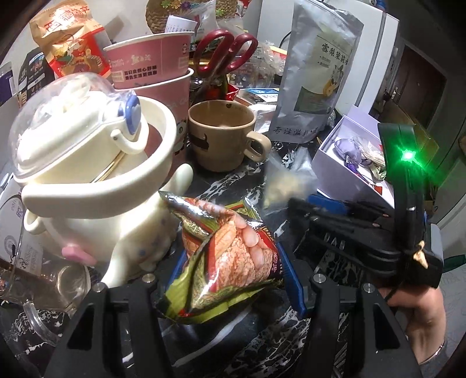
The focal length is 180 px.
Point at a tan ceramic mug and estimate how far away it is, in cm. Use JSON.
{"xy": [224, 137], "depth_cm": 18.7}
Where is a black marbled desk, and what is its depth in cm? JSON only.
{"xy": [221, 186], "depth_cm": 22.9}
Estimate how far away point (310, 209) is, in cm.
16.2
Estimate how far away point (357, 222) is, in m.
0.122
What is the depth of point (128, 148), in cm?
6.9
